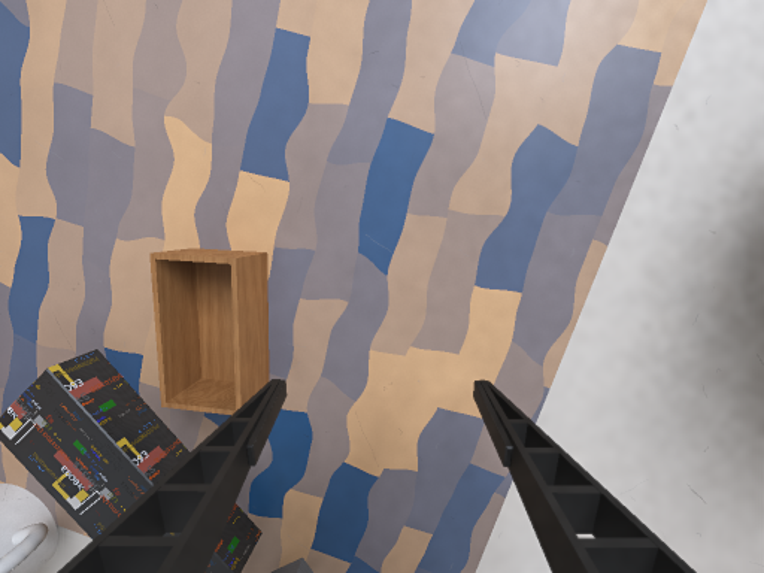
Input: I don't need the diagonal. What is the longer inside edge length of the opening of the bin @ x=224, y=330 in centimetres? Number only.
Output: 8
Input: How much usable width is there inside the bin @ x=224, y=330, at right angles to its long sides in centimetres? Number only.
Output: 4
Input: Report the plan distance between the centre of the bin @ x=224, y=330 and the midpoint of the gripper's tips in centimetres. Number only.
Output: 10
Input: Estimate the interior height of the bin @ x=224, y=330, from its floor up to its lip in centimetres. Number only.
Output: 3
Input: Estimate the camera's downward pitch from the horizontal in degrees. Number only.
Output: 77
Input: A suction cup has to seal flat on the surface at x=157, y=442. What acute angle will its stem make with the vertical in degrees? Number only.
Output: 90
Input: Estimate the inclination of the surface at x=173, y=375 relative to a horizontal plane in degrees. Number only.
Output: 90
